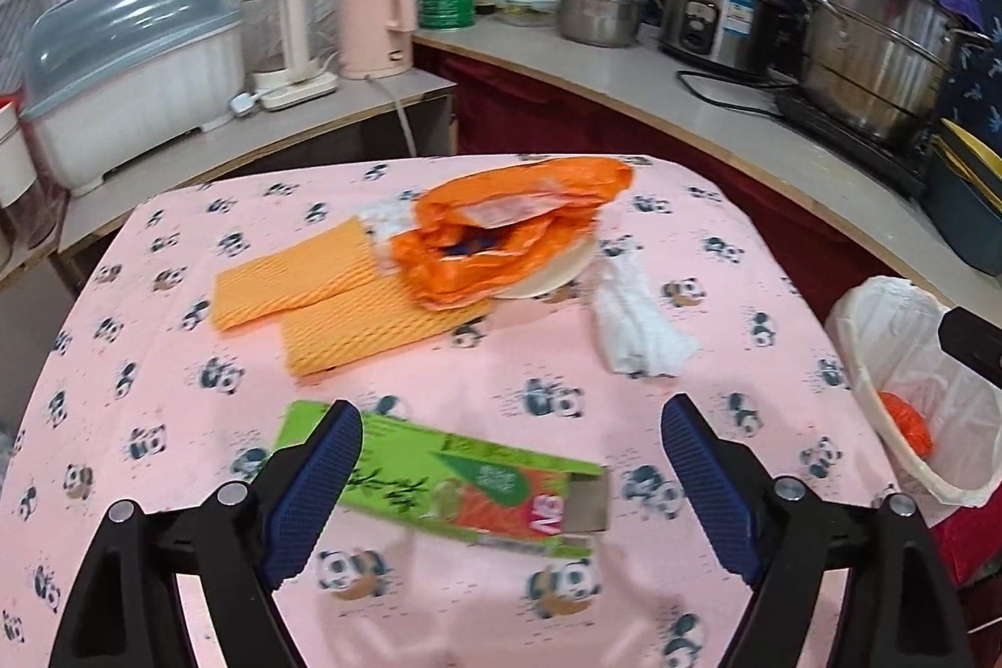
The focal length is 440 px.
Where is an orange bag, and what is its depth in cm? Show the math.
Location: (489, 230)
Opposite edges: (490, 170), (539, 268)
Size in pixels = √((539 − 490)² + (268 − 170)²) = 110 px
Real size ≈ 6.6 cm
Depth = focal length × real size / size in pixels = 440 × 6.6 / 110 = 26.4 cm
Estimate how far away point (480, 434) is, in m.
0.234
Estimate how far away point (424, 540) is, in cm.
18.7
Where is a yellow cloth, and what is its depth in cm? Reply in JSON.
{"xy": [334, 262], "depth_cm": 30.5}
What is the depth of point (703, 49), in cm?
67.5
